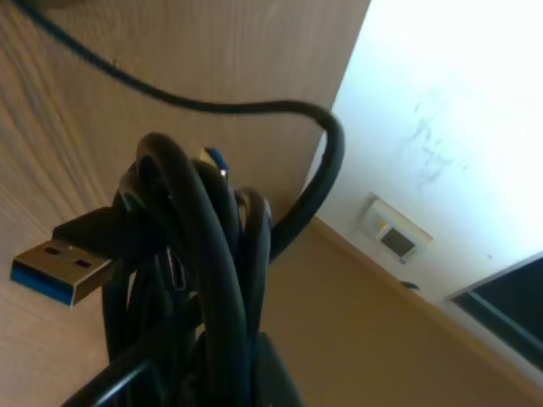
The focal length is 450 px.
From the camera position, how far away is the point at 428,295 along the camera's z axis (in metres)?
0.983

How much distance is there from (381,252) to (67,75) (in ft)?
2.716

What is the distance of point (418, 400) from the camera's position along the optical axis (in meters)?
0.915

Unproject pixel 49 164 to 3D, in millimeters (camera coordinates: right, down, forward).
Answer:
(-132, -23, 260)

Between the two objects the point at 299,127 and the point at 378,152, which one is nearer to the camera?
the point at 299,127

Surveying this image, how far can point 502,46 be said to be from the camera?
0.474 metres

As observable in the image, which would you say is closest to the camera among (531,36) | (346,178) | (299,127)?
(531,36)

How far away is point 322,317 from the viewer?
0.967 meters

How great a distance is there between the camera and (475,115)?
1.838 ft

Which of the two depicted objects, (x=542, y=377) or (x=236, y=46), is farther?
(x=542, y=377)

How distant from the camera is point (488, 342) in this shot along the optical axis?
0.985m

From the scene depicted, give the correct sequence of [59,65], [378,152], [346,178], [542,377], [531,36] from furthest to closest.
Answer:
[542,377]
[346,178]
[378,152]
[531,36]
[59,65]

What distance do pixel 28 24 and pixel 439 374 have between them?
0.976 meters

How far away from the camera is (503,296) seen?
0.869 metres

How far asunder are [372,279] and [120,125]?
824mm

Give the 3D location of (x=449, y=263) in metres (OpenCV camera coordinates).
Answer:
(0.319, 0.108, 0.835)

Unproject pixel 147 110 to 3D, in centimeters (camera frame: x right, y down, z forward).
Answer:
(-8.6, -6.5, 30.8)

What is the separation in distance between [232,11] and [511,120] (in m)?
0.375

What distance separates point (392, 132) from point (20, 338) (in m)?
0.547

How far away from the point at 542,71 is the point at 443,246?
0.401m

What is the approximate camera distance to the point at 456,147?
619mm

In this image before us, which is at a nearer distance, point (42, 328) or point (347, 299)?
point (42, 328)

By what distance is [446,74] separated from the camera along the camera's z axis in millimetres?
543
